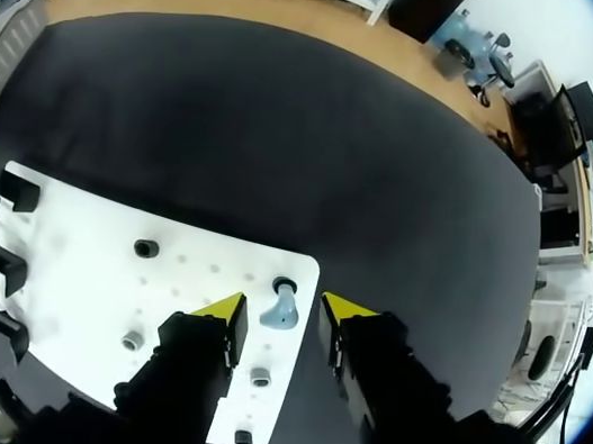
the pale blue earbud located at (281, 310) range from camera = 10.1 cm
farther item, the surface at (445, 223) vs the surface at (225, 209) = the surface at (445, 223)
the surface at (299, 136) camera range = 15.2 cm
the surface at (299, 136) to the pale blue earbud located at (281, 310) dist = 10.9 cm
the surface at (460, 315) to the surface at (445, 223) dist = 9.0 cm
